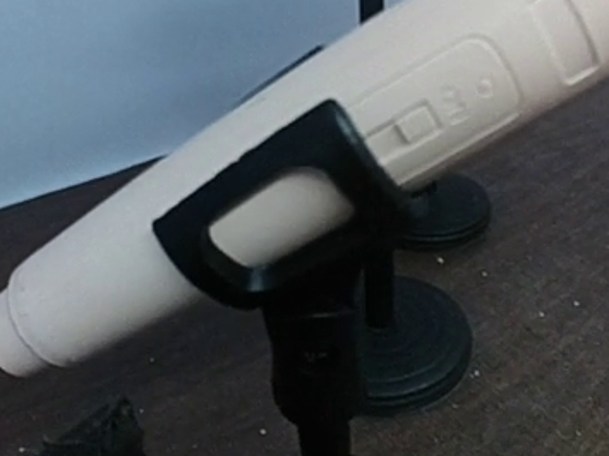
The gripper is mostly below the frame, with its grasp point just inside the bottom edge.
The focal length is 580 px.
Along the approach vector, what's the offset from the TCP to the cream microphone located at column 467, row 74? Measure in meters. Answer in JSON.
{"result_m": 0.030}
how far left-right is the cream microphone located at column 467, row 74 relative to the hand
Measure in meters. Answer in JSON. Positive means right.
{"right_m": 0.013}
